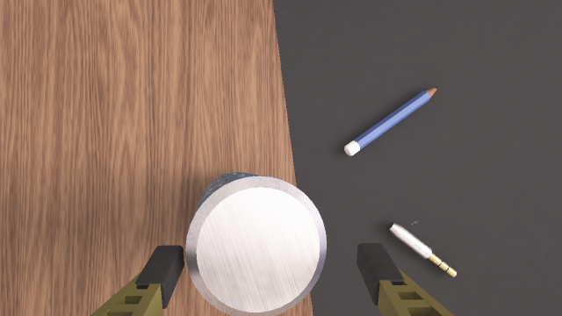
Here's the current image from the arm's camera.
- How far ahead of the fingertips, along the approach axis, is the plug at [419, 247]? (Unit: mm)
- 121mm.
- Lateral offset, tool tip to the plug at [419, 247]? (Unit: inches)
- Right 4.5in.
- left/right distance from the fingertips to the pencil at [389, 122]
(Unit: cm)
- Right 9.2cm.
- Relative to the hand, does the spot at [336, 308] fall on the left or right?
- Right.
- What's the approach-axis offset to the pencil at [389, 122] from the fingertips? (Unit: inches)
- 5.8in.
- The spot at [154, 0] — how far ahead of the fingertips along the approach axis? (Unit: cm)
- 15.4cm.
